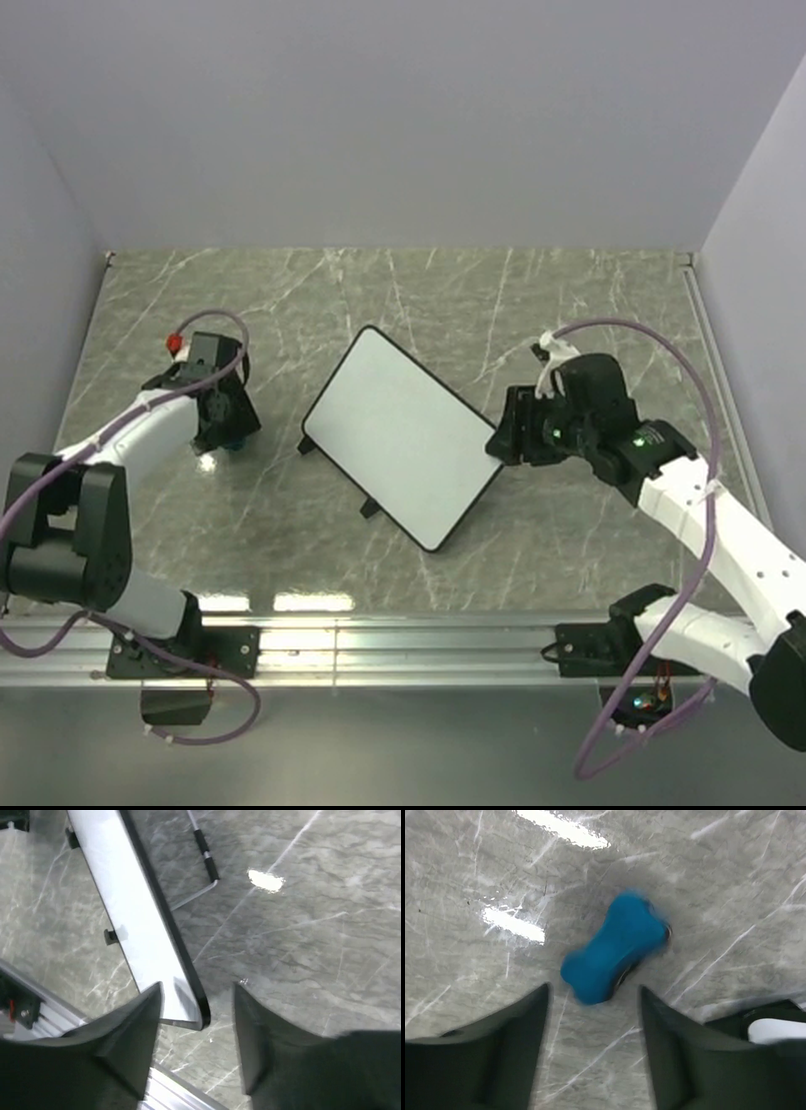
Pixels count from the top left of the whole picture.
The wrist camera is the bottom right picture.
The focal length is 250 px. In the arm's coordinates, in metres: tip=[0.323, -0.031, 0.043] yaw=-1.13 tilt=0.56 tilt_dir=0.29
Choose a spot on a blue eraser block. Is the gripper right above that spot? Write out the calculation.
Blue eraser block: at (615, 949)
Going straight down, the gripper lands at: (594, 985)
Offset right in the image ~ 0.013 m
Offset up in the image ~ 0.024 m
Image right, in the arm's axes = (cos(yaw), sin(yaw)) = (cos(-1.13), sin(-1.13)) = (0.427, -0.904)
Image up, in the arm's axes = (-sin(yaw), cos(yaw)) = (0.904, 0.427)
Move = offset right * image right + offset up * image up = 0.013 * (0.427, -0.904) + 0.024 * (0.904, 0.427) = (0.027, -0.002) m
Target = tip + move = (0.323, -0.031) + (0.027, -0.002) = (0.350, -0.033) m
Distance to move = sqrt(0.027**2 + (-0.002)**2) = 0.027 m
Lined up (within 0.02 m)? 0.027 >= 0.02, so no
